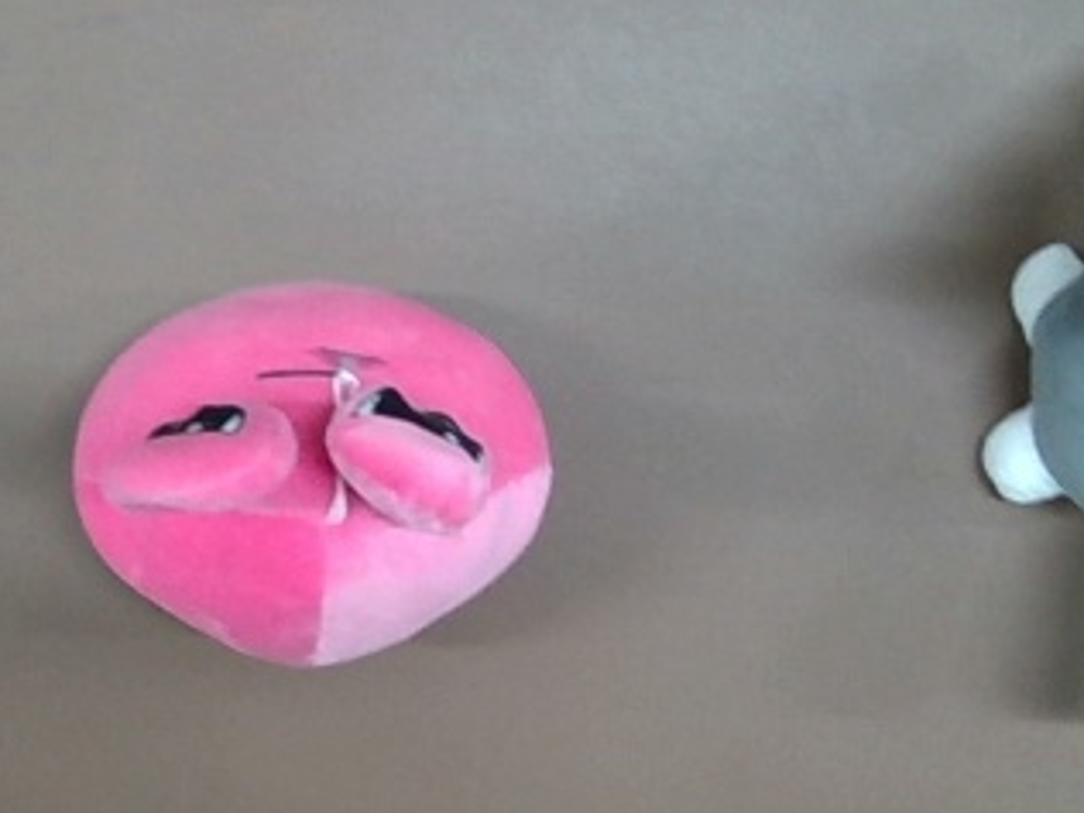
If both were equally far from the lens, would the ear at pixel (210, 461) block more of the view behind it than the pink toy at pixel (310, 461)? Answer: no
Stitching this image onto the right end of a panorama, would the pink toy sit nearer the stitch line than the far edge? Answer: yes
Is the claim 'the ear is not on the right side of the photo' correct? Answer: yes
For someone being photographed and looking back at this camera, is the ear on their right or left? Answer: right
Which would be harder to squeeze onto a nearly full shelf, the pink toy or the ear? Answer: the pink toy
